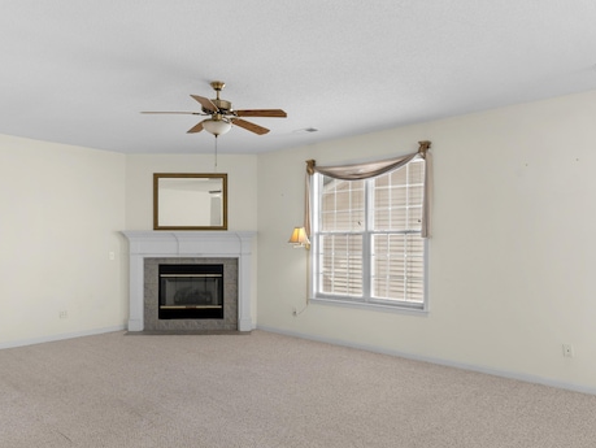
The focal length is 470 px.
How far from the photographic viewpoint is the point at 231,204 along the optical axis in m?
7.08

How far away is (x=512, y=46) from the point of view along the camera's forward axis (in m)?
3.28

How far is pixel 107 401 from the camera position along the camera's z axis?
3842 mm

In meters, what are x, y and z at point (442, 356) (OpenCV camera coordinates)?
(1.57, 1.44, 5.07)

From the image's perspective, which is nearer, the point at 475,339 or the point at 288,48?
the point at 288,48

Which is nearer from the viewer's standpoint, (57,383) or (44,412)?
(44,412)

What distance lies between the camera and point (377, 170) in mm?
5612

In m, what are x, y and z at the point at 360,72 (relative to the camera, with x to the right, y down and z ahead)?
(0.49, -1.19, 3.79)

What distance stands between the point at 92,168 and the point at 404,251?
4.48 meters

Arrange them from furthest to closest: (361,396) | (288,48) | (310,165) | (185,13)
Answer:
1. (310,165)
2. (361,396)
3. (288,48)
4. (185,13)

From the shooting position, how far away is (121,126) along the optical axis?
18.0 feet

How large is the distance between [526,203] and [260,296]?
156 inches

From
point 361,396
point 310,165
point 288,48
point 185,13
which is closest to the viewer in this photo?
point 185,13

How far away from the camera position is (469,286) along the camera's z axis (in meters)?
4.91

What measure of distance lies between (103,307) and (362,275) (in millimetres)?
3780

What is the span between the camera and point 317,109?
15.8ft

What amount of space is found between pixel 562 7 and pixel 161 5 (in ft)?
7.42

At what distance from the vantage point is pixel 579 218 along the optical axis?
13.9 feet

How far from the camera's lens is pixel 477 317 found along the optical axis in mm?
4833

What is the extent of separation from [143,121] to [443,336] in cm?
402

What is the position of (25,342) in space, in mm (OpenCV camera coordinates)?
(-3464, 1507, 5961)

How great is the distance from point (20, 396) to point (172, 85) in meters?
2.94

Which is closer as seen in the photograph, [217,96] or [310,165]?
[217,96]
